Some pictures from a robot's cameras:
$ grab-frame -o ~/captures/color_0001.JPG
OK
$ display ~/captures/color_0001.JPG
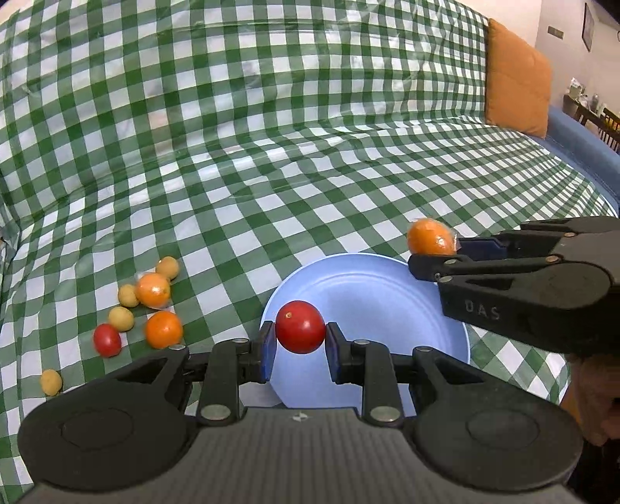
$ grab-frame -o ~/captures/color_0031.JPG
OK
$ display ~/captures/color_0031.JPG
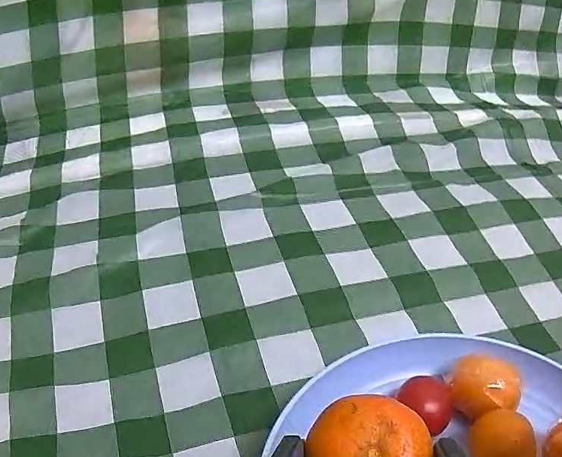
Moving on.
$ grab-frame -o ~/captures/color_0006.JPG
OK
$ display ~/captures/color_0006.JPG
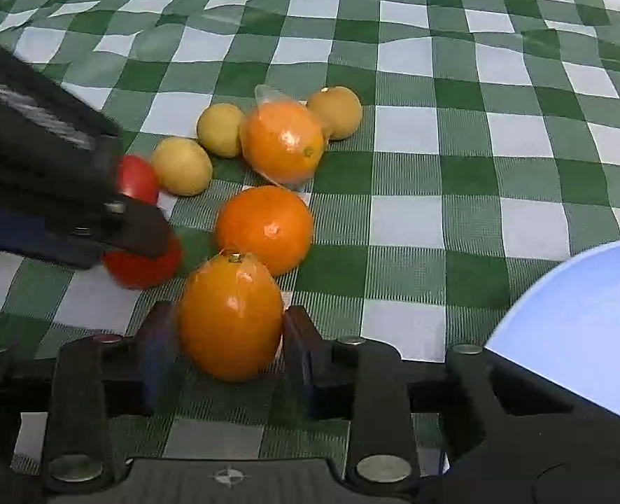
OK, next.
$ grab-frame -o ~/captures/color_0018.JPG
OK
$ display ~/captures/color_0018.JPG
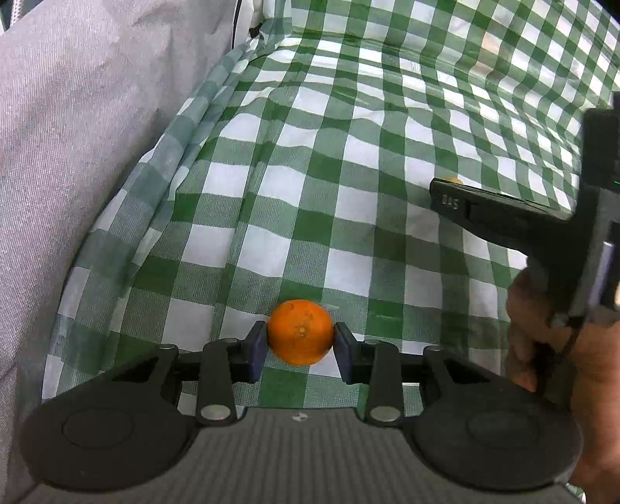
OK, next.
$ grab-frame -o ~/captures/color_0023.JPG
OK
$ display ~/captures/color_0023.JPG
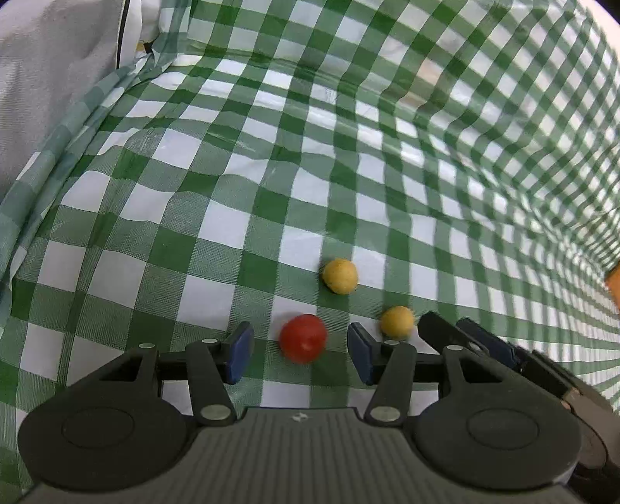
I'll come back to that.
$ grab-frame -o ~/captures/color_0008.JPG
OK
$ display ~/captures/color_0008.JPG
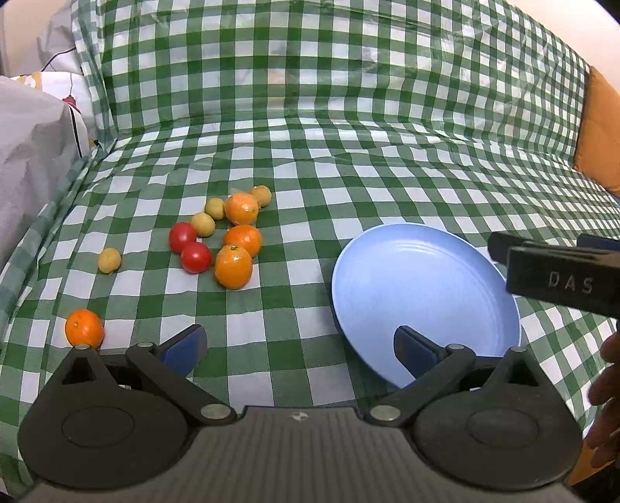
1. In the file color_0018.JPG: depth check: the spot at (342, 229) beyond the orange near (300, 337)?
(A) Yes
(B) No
(A)
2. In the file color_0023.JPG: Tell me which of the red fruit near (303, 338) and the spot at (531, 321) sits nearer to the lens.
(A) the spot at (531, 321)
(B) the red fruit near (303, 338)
(B)
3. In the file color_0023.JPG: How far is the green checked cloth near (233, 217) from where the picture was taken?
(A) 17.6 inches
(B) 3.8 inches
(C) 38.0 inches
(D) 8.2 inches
(D)
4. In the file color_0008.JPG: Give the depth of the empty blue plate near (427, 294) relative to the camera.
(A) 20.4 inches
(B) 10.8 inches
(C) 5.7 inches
(B)
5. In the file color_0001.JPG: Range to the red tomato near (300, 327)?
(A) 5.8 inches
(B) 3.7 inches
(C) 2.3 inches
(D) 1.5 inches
(A)
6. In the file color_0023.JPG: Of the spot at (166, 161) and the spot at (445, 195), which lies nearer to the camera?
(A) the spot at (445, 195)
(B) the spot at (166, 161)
(B)
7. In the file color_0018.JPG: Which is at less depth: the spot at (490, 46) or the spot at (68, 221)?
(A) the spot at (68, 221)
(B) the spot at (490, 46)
(A)
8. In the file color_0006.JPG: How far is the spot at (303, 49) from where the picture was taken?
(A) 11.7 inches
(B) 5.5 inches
(A)
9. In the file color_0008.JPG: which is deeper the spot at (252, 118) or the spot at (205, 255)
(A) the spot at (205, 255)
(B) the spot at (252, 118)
(B)
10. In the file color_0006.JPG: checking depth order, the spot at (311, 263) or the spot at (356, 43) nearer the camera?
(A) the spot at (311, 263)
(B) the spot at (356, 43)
(A)
